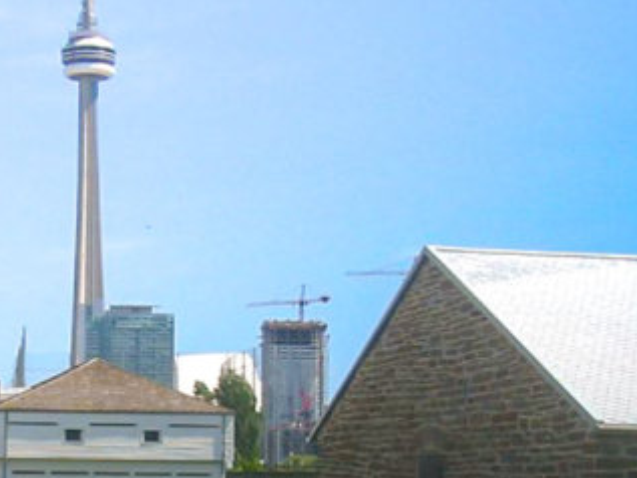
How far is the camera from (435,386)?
24.3 meters

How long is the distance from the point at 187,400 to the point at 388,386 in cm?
4712

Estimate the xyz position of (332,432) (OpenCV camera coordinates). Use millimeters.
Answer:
(257, 3561, 28441)

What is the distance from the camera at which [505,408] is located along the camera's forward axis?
2175 cm

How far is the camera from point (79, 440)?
6926cm

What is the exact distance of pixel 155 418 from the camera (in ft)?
231

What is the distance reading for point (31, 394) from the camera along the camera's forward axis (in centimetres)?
6989

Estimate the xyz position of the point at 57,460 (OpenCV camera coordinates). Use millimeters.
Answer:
(-11767, 10026, 68872)

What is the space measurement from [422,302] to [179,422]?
155ft

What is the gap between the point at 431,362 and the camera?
24507mm

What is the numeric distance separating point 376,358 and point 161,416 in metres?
44.9

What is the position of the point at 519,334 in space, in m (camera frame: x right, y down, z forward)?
(2.77, 1.33, 21.83)

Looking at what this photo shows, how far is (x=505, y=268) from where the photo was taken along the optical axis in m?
24.6

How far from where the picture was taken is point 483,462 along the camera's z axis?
73.2 ft

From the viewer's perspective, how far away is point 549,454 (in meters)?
20.5
